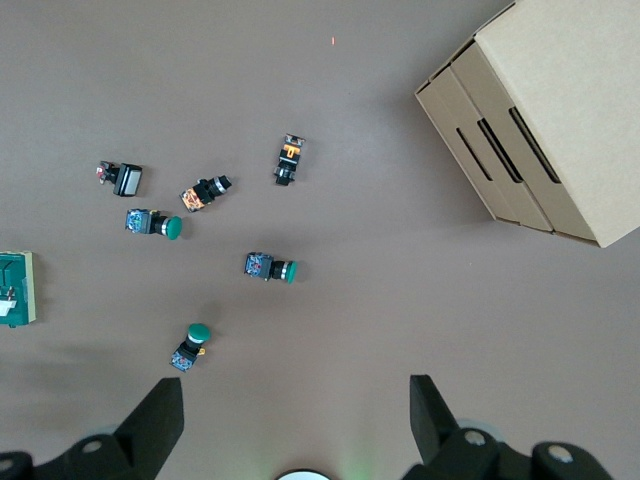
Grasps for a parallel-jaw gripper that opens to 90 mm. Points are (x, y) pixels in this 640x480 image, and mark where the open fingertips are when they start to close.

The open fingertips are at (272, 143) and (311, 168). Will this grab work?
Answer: Yes

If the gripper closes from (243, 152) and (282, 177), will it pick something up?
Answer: No

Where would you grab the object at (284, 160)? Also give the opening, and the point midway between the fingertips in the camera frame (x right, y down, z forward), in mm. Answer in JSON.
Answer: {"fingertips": [[274, 158], [304, 166]], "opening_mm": 48, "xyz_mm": [-51, -124, 605]}

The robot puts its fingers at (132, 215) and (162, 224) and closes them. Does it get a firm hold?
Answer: No

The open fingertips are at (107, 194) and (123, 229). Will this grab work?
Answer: No

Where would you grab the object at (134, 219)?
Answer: [[154, 238], [160, 205]]

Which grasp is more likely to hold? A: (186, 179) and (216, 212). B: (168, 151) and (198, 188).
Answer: A

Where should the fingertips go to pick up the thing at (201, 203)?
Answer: [[198, 175], [219, 204]]

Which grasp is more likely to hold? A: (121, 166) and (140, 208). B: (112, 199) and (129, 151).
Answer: B

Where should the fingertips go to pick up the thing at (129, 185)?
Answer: [[118, 157], [122, 201]]

